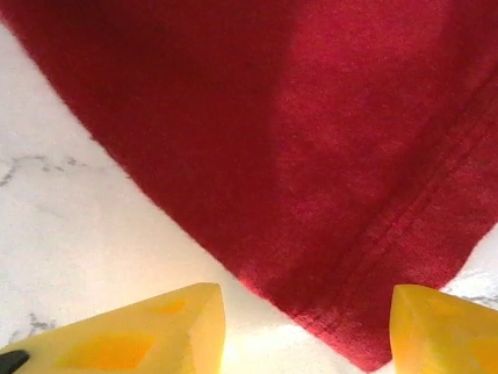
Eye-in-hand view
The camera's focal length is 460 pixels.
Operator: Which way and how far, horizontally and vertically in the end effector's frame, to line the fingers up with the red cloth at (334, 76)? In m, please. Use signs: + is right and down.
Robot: [0.005, -0.043]
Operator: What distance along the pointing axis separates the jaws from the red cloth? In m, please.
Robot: 0.022
